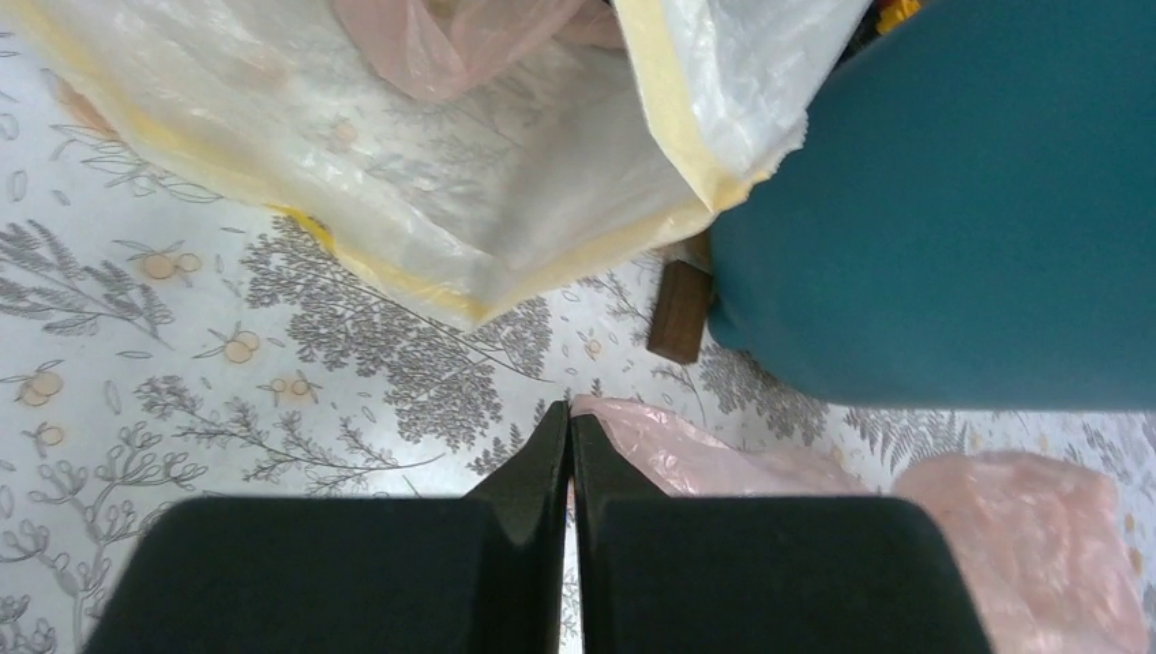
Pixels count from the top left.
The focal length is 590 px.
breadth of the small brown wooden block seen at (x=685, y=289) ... 3.2 cm
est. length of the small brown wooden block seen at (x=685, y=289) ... 6.3 cm
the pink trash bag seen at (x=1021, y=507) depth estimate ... 28.9 cm
